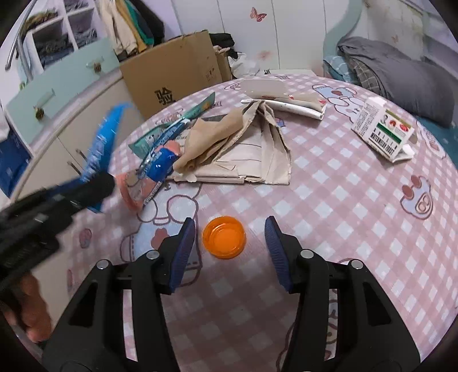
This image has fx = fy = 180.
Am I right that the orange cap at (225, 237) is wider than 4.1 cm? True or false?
false

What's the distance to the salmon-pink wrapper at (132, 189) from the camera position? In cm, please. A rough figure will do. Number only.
16

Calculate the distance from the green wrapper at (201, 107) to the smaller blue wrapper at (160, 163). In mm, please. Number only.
130

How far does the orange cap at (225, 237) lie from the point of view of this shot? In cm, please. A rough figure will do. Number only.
12

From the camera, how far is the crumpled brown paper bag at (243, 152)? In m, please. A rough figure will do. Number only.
0.17

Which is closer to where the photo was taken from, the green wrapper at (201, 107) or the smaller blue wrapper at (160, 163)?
smaller blue wrapper

